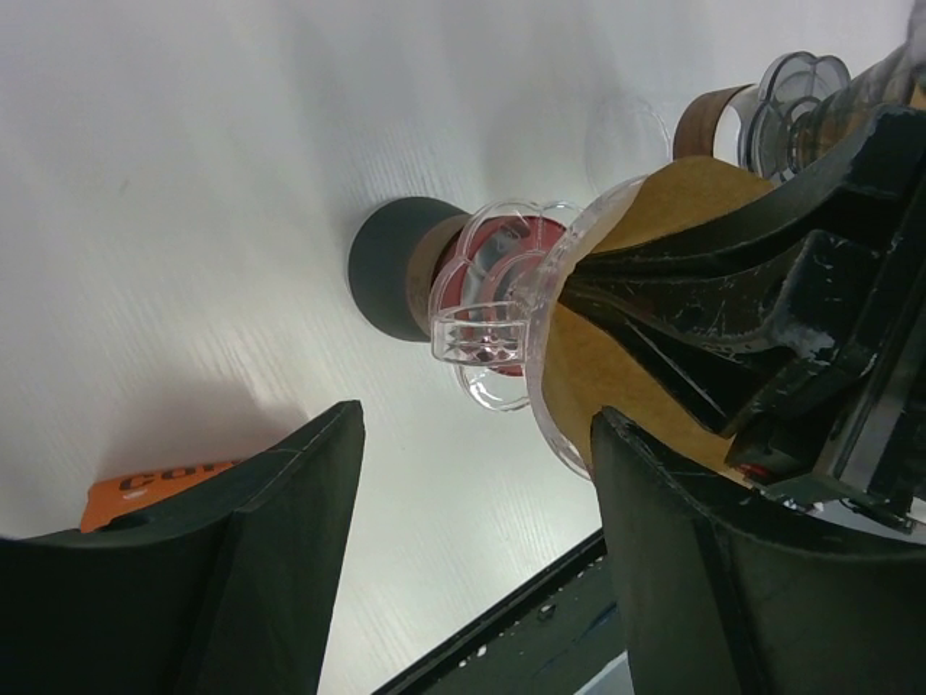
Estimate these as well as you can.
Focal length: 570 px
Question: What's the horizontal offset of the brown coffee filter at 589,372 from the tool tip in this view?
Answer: 3.7 centimetres to the right

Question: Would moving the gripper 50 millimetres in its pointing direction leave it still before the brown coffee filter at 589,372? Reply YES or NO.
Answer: NO

